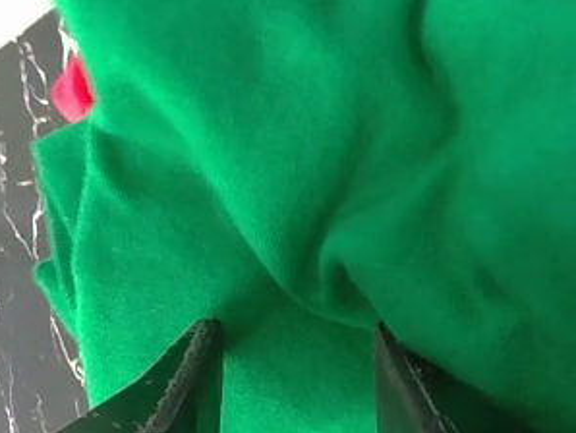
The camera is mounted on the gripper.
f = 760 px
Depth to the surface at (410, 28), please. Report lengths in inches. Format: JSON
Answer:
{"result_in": 5.0}
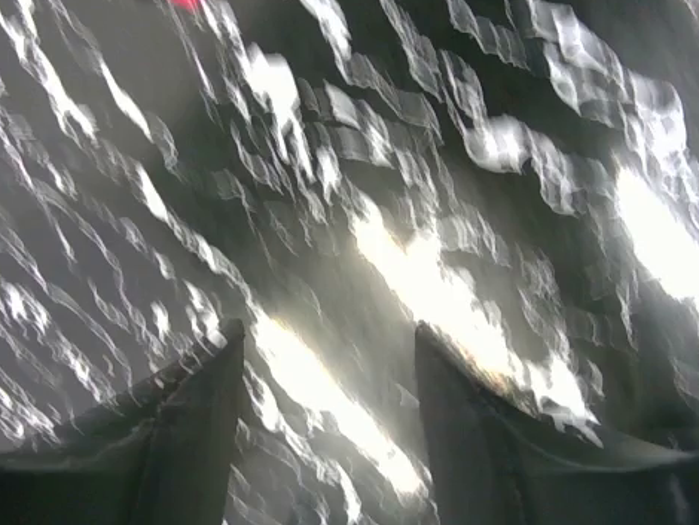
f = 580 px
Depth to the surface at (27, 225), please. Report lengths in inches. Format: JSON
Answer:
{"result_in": 18.1}
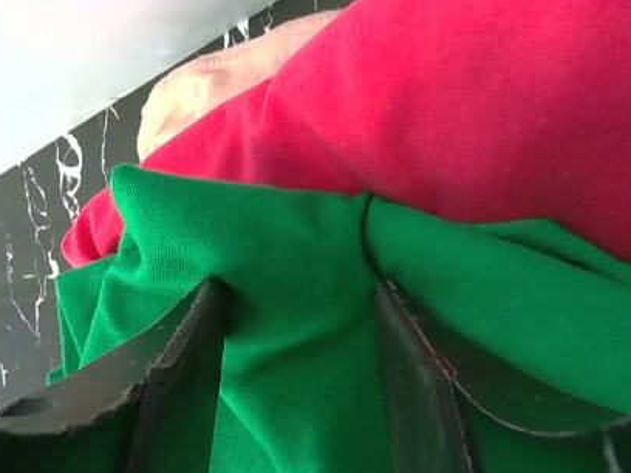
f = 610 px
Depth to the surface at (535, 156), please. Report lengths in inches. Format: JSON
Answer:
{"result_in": 4.5}
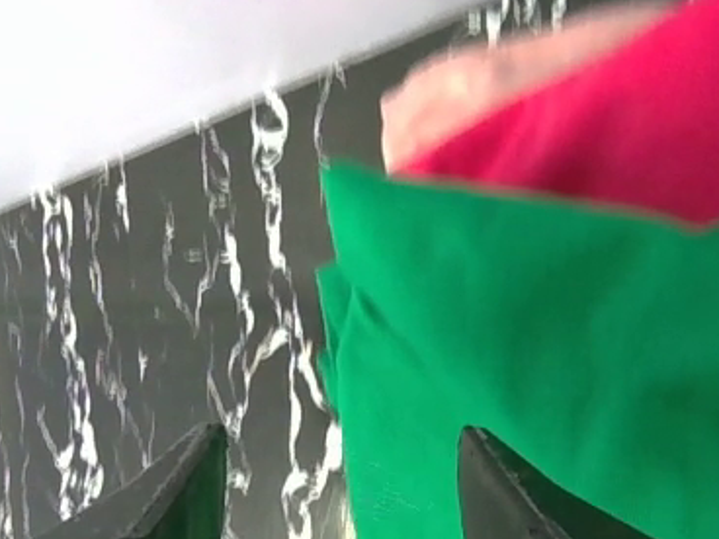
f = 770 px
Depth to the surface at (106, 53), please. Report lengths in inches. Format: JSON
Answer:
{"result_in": 13.5}
